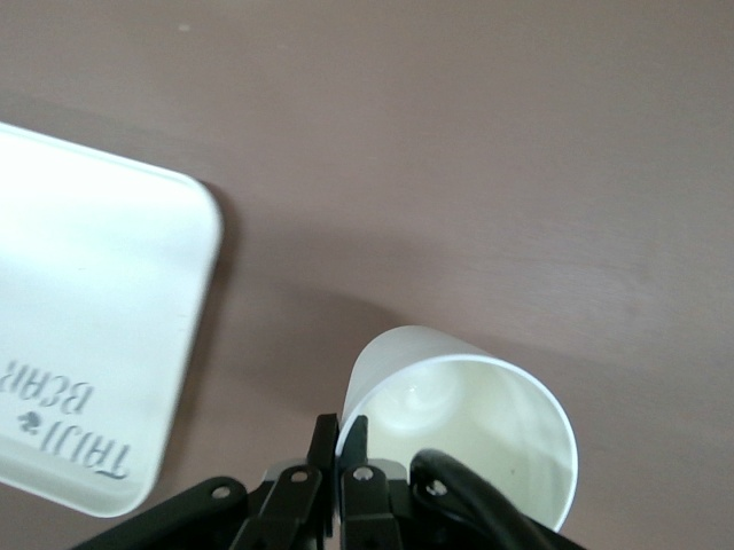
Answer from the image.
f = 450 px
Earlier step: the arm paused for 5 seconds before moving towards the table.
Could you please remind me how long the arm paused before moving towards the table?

The arm paused for 5 seconds.

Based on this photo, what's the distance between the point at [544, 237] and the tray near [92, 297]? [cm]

approx. 28.2 cm

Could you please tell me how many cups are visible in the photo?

There is one cup visible.

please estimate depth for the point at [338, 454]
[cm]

approx. 13.2 cm

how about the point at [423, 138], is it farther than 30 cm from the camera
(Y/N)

N

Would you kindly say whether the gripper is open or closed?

It looks nearly closed.

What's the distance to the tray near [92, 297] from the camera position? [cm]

approx. 28.3 cm

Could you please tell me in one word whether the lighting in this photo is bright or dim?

Dim

